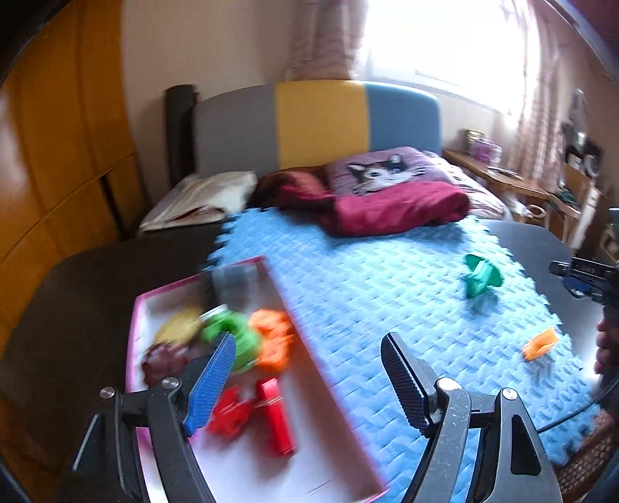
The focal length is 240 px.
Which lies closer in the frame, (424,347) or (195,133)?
(424,347)

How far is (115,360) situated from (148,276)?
0.590 ft

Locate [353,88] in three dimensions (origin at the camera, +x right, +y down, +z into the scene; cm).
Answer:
(19.2, -76.3, 77.3)

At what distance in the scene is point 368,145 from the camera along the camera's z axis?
87.8cm

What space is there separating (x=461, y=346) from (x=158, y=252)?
1.780 feet

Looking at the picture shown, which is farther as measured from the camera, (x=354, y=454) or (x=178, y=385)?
(x=354, y=454)

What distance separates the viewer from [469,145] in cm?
108.4

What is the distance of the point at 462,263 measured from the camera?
1.098ft

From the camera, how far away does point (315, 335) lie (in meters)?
0.25

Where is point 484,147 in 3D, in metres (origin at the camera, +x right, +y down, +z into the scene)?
(1.053, -0.727, 0.972)

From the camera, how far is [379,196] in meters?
0.47

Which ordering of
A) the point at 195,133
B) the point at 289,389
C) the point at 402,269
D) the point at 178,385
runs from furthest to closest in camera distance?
the point at 195,133
the point at 402,269
the point at 289,389
the point at 178,385

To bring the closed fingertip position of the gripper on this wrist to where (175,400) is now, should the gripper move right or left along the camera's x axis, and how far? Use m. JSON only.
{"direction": "left", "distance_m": 0.045}

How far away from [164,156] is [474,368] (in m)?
1.56

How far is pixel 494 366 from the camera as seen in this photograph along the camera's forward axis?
0.19 metres

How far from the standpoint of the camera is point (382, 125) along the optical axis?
32.98 inches

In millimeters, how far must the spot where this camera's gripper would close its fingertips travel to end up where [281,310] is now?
130

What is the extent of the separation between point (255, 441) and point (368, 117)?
42.17 inches

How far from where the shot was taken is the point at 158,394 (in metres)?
0.06

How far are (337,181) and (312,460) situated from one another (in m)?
0.82

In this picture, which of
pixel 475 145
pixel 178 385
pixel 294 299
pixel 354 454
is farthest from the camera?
pixel 475 145

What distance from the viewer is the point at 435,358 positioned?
0.22m

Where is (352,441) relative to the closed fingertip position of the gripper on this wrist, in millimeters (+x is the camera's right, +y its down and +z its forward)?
(36, 102, 21)

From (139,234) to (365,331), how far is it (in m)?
0.68

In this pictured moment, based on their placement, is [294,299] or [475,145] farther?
[475,145]

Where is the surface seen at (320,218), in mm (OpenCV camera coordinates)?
(24, -95, 432)

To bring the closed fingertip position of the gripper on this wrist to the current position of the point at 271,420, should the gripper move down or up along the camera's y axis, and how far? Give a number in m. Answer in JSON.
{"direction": "down", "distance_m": 0.086}
